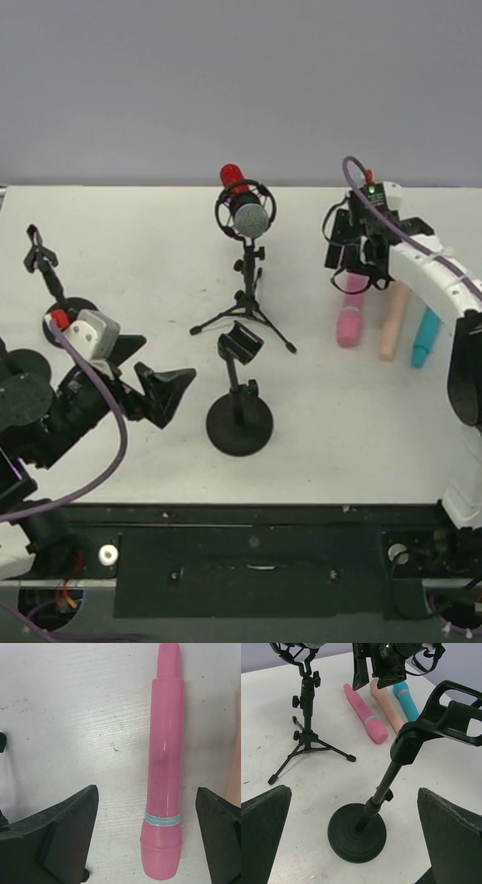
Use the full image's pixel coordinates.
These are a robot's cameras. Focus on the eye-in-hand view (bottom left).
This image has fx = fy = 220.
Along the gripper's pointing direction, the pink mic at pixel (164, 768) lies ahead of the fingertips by 50mm.
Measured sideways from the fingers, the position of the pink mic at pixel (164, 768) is 16mm to the right.
